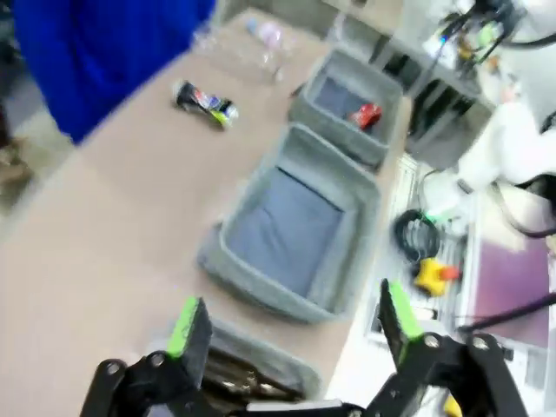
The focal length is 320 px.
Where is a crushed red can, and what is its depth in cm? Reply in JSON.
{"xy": [369, 113], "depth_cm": 71.4}
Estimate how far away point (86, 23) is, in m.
0.45
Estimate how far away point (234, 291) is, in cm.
46.7
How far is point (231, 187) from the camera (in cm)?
56.2
